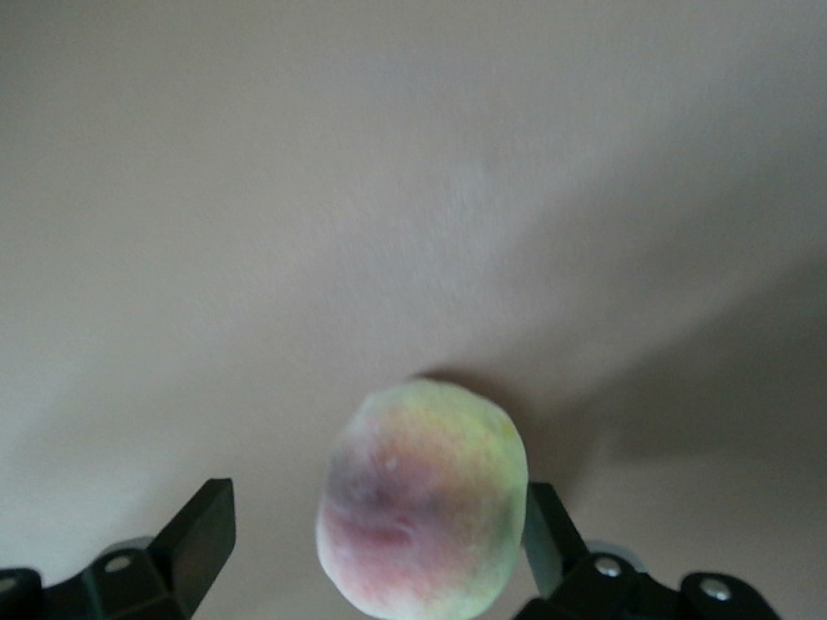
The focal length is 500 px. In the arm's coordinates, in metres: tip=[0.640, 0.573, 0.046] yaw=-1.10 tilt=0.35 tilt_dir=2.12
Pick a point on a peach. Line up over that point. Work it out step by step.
Peach: pixel (420, 519)
Where the gripper would land: (383, 493)
Error right in the image ≈ 0.018 m
Error up in the image ≈ 0.002 m
Image right, in the arm's axes = (cos(yaw), sin(yaw)) = (cos(-1.10), sin(-1.10)) = (0.454, -0.891)
Image up, in the arm's axes = (-sin(yaw), cos(yaw)) = (0.891, 0.454)
Move = error right × image right + error up × image up = 0.018 × (0.454, -0.891) + 0.002 × (0.891, 0.454) = (0.010, -0.015) m
New position = tip + move = (0.640, 0.573) + (0.010, -0.015) = (0.650, 0.558) m
Distance to move = √(0.010² + (-0.015)²) = 0.018 m
Lined up before the move (within 0.02 m)? 0.018 < 0.02, so yes
